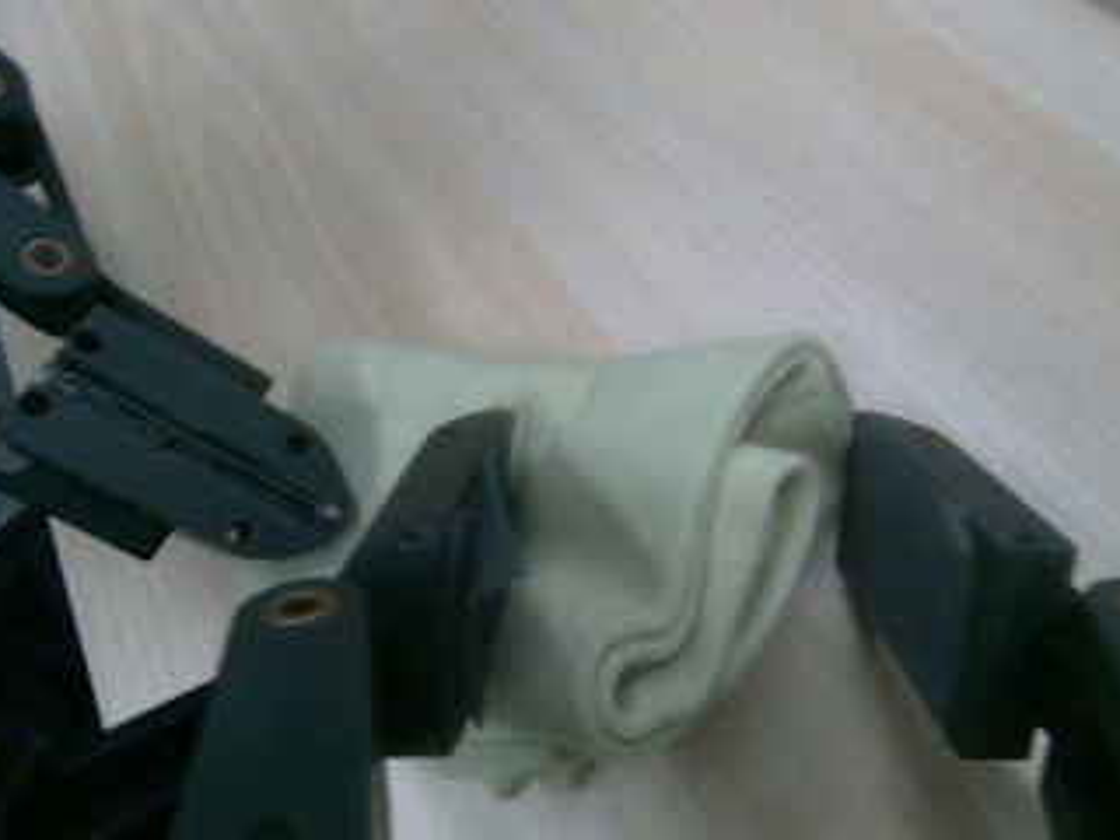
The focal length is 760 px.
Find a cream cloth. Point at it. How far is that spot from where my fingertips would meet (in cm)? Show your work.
Where the fingertips would meet: at (667, 478), depth ≈ 11.2 cm
Cream cloth: at (642, 551), depth ≈ 8.1 cm
Forward = object depth - fingertip depth = 8.1 - 11.2 = -3.1 cm
Right of the fingertips ≈ -0.5 cm
Down from the fingertips ≈ 0.6 cm
Total distance = √(forward² + right² + down²) = √((-3.1)² + (-0.5)² + 0.6²) = 3.2 cm
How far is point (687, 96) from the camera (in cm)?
14.8
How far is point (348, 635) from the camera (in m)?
0.060
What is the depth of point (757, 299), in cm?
12.8
